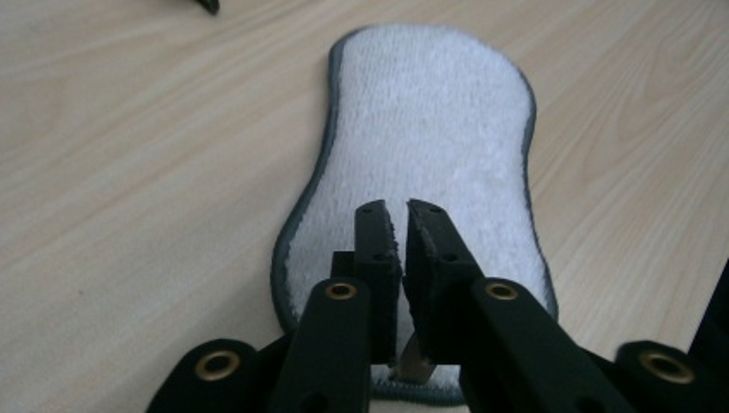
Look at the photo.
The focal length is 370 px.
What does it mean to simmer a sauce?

Cook it gently just below boiling

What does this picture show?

A black gripper is held over a white fabric pad with dark edging, which lies on a light wood-grain surface.

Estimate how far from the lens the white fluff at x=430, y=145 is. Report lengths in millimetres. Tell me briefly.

The white fluff at x=430, y=145 has a depth from the camera of 159 millimeters.

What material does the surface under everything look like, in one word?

Wood

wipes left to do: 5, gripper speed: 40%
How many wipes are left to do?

5 wipes

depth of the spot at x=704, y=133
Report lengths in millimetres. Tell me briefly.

The spot at x=704, y=133 is at a depth of 209 millimeters.

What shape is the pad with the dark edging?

Long and rounded, narrower in the middle

